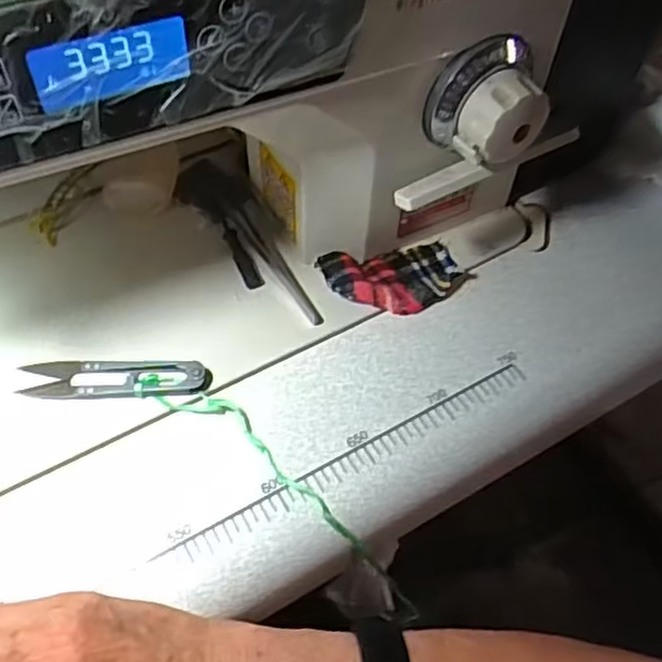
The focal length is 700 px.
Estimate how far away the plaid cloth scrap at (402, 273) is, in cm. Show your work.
Opposite edges: (328, 287), (468, 273)
Physical size ≈ 8.4 cm
Apparent size = √((468 − 328)² + (287 − 273)²) = 141 px
Depth = focal length × physical size ÷ apparent size = 700 × 8.4 ÷ 141 = 41.7 cm
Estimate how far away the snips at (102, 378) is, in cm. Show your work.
Opposite edges: (19, 370), (210, 371)
Physical size ≈ 10.2 cm
Apparent size = √((210 − 19)² + (371 − 370)²) = 191 px
Depth = focal length × physical size ÷ apparent size = 700 × 10.2 ÷ 191 = 37.4 cm
